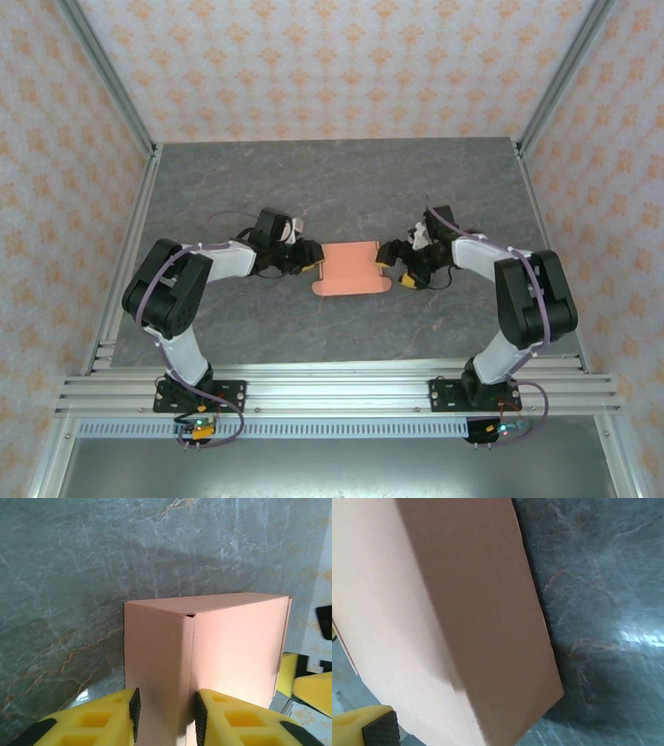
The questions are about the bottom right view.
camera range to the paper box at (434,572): 8.7 centimeters
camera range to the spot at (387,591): 10.8 centimeters
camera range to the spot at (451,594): 9.1 centimeters
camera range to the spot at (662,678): 9.1 centimeters
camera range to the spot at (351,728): 8.0 centimeters
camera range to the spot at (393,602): 10.8 centimeters
